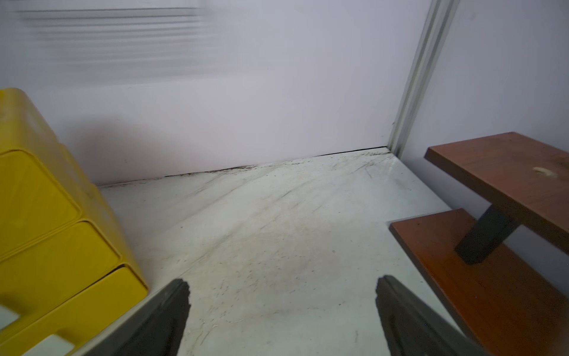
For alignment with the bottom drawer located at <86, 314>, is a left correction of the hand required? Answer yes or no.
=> Yes.
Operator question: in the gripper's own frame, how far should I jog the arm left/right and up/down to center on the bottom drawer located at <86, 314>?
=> Move 0.216 m left and 0.140 m down.
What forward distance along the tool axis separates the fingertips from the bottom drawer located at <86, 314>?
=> I'd say 0.068 m.
